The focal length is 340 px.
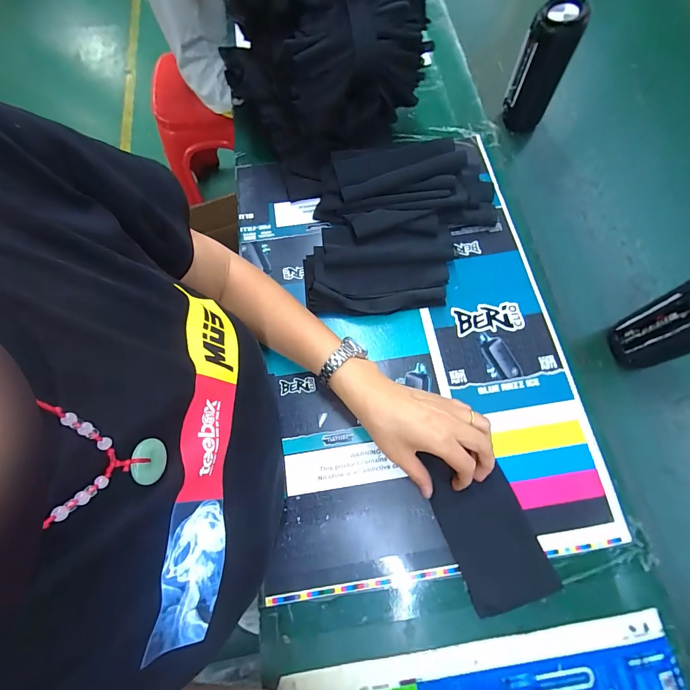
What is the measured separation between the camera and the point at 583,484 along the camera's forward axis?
1.187 feet

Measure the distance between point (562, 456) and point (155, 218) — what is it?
1.459 feet

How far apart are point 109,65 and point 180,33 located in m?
1.050

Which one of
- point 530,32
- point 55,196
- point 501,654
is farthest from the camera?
point 530,32

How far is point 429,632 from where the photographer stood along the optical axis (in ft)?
1.072

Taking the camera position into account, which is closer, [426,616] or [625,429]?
[426,616]

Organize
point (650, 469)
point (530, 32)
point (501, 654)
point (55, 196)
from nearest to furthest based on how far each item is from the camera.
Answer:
point (55, 196)
point (501, 654)
point (650, 469)
point (530, 32)

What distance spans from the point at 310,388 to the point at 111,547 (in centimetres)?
26.9

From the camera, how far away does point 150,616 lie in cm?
16.3

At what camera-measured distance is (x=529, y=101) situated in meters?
0.492

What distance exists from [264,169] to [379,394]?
386 millimetres

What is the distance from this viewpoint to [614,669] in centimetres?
31.2

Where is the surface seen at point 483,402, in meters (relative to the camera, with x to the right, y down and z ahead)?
(0.160, 0.067, 0.396)

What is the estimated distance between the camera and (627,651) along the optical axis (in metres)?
0.316

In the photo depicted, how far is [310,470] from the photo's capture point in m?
0.374

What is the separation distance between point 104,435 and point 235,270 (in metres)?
0.239

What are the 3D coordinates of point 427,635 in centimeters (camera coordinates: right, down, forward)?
(7.8, 27.7, 32.6)

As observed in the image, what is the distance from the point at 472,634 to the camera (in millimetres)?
326

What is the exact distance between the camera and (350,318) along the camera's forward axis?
1.445 ft

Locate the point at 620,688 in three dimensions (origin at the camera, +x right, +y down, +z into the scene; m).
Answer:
(0.246, 0.308, 0.307)

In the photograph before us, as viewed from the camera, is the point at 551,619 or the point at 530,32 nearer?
the point at 551,619

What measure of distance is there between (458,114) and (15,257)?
0.603 m

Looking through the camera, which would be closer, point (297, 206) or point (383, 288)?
point (383, 288)
